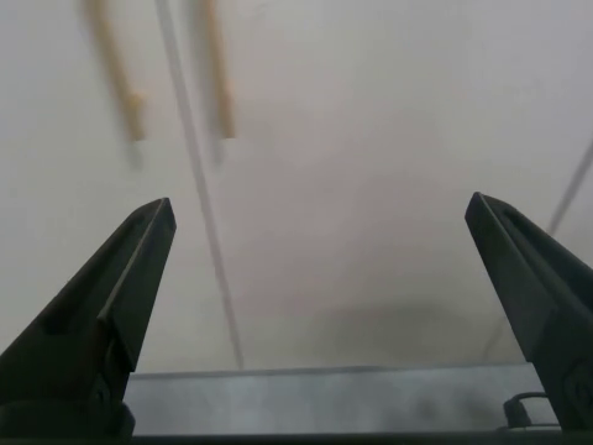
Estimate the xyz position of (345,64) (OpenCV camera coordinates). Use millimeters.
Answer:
(39, -129, 331)

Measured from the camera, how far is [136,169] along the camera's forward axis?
1.296 feet

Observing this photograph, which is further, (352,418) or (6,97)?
(352,418)

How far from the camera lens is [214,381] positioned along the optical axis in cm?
80.9

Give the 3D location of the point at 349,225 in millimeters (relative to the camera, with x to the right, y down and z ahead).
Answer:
(58, 3, 456)

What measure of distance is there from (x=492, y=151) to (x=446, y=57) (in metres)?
0.114

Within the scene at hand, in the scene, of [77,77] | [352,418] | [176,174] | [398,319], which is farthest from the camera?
[352,418]

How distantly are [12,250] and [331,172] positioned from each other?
38.2cm

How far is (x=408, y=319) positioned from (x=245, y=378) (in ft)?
1.280

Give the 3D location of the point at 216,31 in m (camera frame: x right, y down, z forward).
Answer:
(-0.062, -0.146, 0.309)

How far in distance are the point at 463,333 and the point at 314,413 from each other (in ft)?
1.061

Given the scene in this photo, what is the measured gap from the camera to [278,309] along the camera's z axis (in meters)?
0.562

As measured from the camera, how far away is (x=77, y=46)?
31.1cm

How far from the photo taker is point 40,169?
39.1cm

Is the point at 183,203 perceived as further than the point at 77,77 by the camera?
Yes

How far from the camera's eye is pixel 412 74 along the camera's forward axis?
338 mm

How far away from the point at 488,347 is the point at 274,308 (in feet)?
1.179

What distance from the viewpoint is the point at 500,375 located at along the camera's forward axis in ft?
2.572

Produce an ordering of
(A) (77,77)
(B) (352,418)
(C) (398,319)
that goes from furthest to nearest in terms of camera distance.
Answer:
(B) (352,418), (C) (398,319), (A) (77,77)

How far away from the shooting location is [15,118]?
35.2 centimetres

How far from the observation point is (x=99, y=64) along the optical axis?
32.3cm

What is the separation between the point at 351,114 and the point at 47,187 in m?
0.311

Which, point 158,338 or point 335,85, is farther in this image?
point 158,338
